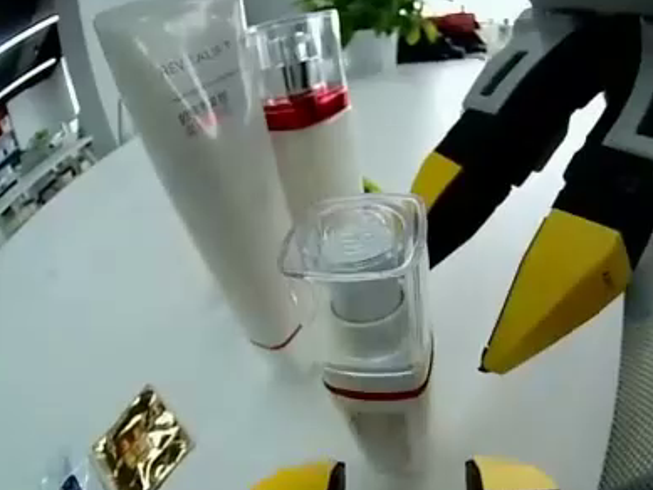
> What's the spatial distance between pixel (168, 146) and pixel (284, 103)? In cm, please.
About 5.6cm.
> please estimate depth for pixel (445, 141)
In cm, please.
About 11.8cm.
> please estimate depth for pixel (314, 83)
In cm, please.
About 14.1cm.
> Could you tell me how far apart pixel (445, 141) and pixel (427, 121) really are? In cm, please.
About 39.2cm.
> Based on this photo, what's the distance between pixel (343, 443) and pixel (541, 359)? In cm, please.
About 11.3cm.
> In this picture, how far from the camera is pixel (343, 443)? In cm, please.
About 14.7cm.
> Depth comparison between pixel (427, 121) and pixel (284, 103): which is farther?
Pixel (427, 121).
